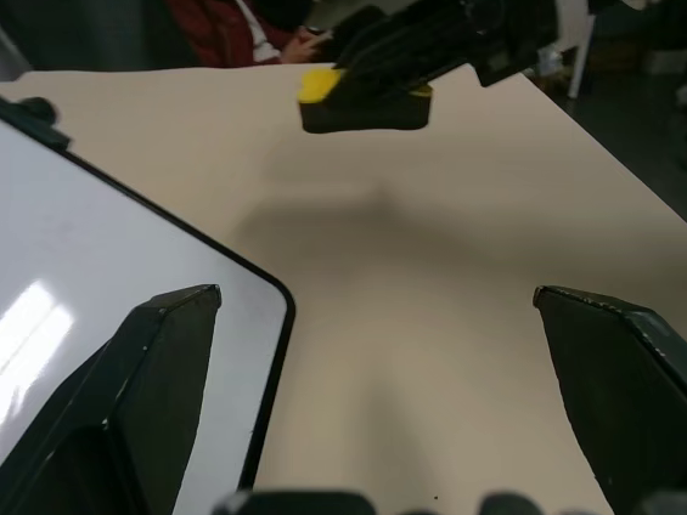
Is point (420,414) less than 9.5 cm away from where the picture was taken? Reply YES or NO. NO.
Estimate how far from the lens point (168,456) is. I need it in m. About 0.072 m from the camera.
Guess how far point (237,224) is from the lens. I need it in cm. Around 28.2 cm.
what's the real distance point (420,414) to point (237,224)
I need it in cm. Around 15.9 cm.
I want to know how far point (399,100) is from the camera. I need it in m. 0.220 m or so.
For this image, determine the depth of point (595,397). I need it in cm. Close to 8.0 cm.
